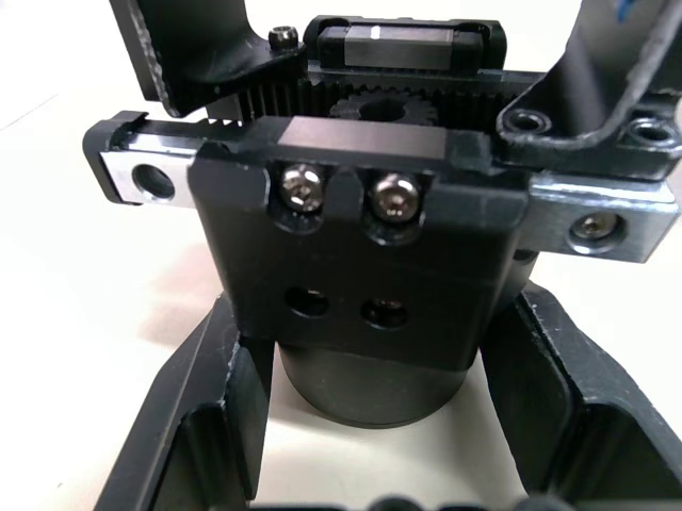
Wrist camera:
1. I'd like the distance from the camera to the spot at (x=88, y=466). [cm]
8.3 centimeters.
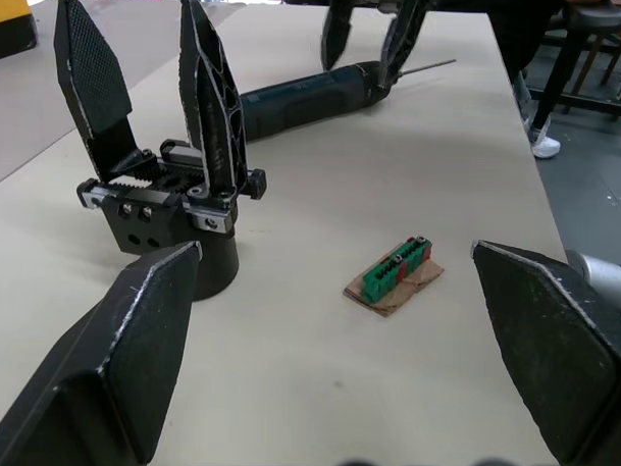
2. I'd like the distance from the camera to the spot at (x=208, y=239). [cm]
18.6 centimeters.
